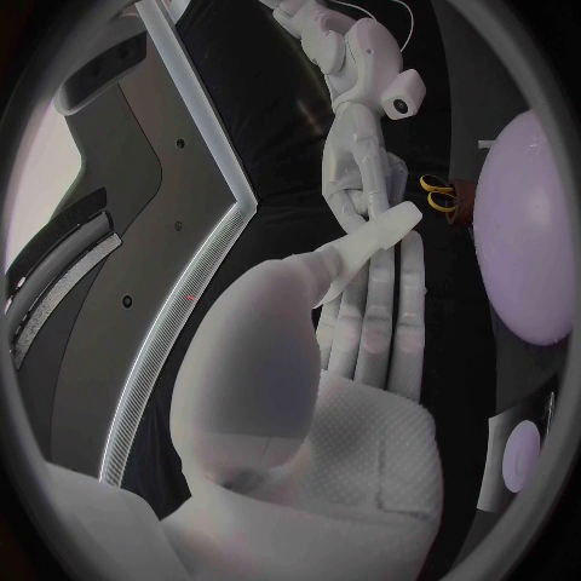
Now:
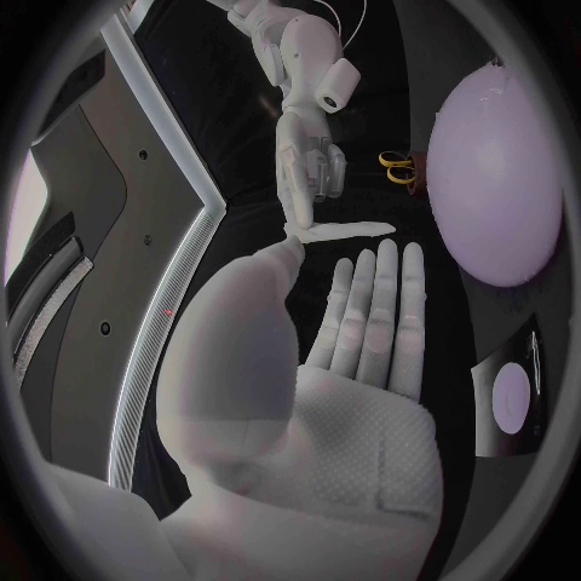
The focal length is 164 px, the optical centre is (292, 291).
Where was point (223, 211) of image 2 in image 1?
[254, 209]
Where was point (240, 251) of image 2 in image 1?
[267, 252]
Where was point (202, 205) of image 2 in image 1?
[234, 200]
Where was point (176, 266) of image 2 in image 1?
[203, 256]
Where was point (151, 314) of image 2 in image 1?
[174, 297]
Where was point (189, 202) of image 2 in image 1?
[222, 196]
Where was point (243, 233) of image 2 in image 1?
[273, 234]
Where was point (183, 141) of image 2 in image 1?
[220, 135]
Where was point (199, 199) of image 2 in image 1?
[231, 194]
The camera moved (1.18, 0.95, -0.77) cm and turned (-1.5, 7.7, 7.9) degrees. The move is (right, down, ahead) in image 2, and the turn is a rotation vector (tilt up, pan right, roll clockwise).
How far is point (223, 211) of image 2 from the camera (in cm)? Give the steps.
In image 1: (254, 209)
Lens distortion: too large to triangulate
Estimated depth ≈ 143.1 cm
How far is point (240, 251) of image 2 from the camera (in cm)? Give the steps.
In image 1: (267, 252)
Lens distortion: too large to triangulate
Estimated depth ≈ 106.0 cm
